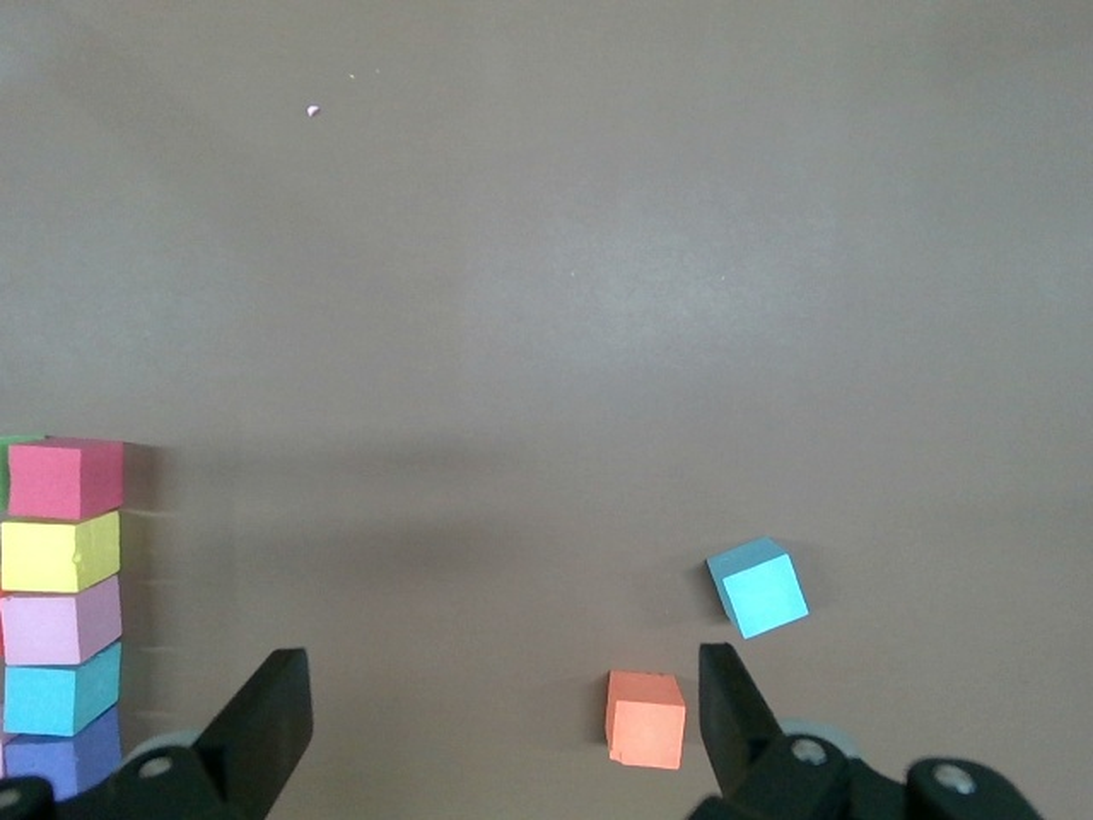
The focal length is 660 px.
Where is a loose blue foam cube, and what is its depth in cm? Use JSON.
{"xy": [759, 586], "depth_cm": 57.3}
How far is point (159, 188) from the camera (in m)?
0.58
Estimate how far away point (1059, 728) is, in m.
0.64
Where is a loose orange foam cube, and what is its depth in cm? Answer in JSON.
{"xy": [646, 720], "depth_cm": 58.1}
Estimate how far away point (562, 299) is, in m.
0.60
